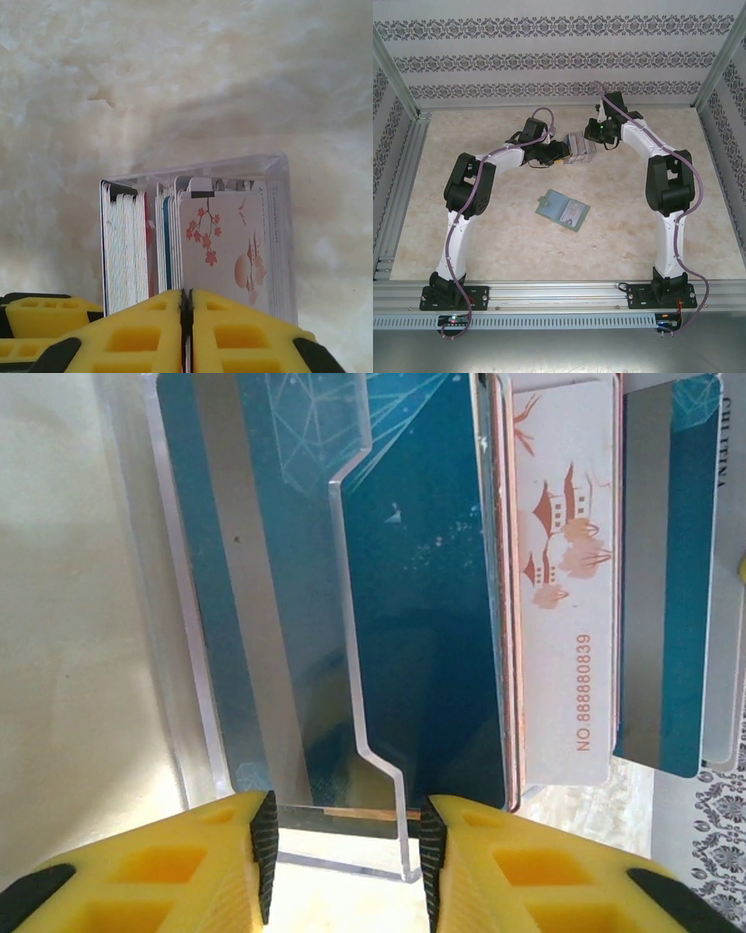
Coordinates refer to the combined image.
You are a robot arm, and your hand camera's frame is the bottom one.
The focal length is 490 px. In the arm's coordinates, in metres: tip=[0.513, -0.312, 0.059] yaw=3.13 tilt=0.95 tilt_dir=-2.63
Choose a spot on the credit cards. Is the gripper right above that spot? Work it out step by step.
Credit cards: at (428, 583)
Spot straight below the gripper: (349, 816)
Error right in the image ≈ -0.003 m
Error up in the image ≈ 0.043 m
Image right, in the arm's axes = (cos(yaw), sin(yaw)) = (cos(3.13), sin(3.13)) = (-1.000, 0.012)
Image up, in the arm's axes = (-sin(yaw), cos(yaw)) = (-0.012, -1.000)
Move = error right * image right + error up * image up = -0.003 * (-1.000, 0.012) + 0.043 * (-0.012, -1.000) = (0.002, -0.043) m
Goal = tip + move = (0.513, -0.312) + (0.002, -0.043) = (0.515, -0.355) m
Length of the move = sqrt(0.002^2 + (-0.043)^2) = 0.043 m
Lined up (within 0.02 m)? 0.043 >= 0.02, so no
